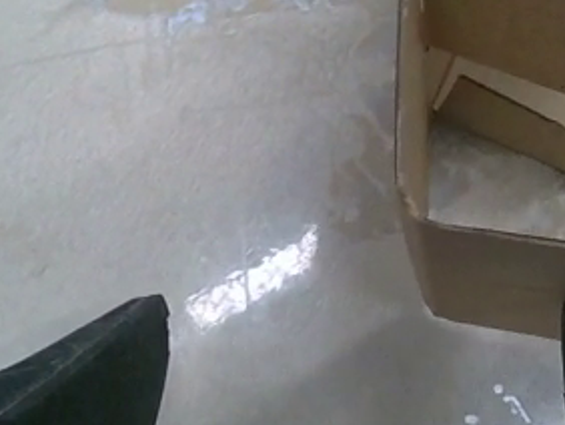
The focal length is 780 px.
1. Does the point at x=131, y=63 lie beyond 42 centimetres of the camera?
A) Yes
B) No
B
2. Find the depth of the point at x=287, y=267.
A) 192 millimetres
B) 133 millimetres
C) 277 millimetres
A
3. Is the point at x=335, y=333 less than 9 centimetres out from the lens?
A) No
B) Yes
A
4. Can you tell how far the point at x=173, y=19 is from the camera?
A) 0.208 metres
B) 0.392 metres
A
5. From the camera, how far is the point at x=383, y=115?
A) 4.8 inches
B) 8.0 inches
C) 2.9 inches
B
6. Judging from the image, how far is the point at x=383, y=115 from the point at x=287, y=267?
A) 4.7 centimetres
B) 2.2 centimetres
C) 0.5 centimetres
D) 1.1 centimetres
A
